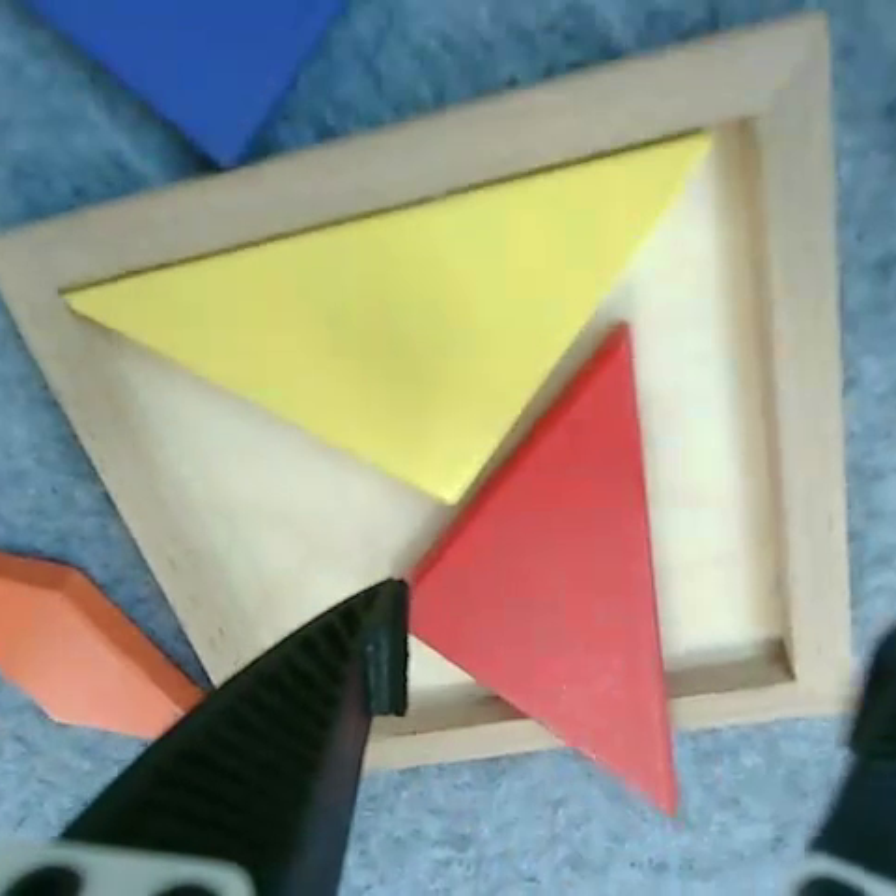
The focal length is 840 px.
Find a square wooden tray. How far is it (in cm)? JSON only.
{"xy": [798, 376], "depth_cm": 12.6}
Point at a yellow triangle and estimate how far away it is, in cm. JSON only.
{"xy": [407, 336], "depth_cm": 12.7}
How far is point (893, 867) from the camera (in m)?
0.07
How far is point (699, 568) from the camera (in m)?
0.16
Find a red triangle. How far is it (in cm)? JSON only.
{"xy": [568, 581], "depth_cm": 14.8}
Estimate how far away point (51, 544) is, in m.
0.17
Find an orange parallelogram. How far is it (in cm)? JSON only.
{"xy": [27, 626], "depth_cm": 16.7}
